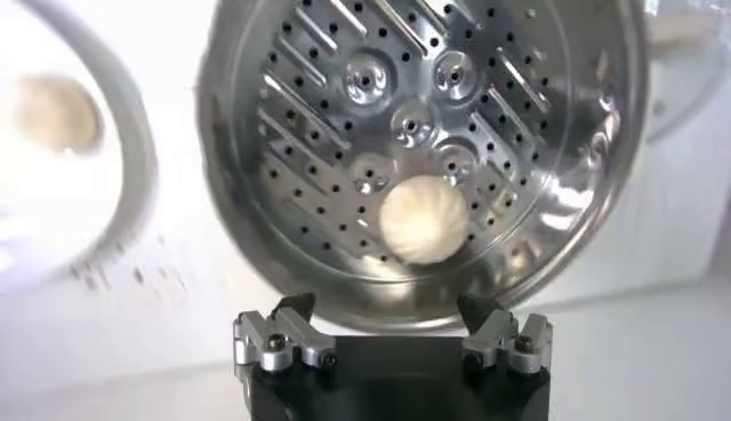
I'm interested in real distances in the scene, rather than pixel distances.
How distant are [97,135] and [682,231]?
2.721 ft

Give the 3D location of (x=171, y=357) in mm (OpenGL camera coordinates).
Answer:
(-260, -191, -488)

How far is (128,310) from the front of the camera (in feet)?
1.485

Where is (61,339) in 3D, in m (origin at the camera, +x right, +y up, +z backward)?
(-0.368, -0.151, -0.443)

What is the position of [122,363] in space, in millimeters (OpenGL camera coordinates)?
(-314, -192, -472)

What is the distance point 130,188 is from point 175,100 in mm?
110

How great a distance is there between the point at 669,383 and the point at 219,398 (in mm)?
546

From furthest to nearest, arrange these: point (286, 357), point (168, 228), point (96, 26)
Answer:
point (168, 228) → point (96, 26) → point (286, 357)

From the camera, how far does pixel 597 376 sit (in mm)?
414

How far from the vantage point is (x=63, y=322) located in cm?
43.7

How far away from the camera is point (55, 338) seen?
440 millimetres

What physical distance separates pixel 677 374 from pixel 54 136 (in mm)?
697

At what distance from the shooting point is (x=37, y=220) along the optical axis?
0.400 m

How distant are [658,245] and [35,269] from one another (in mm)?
846

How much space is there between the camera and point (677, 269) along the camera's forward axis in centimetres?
52.8

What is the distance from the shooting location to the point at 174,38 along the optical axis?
387 mm

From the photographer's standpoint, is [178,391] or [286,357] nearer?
[286,357]

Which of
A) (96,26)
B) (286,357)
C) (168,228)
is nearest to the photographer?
(286,357)

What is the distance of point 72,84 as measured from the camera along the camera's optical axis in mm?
374

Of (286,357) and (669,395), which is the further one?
(669,395)

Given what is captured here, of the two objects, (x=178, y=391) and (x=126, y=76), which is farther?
(x=178, y=391)

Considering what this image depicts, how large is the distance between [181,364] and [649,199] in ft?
2.518

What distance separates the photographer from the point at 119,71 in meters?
0.383
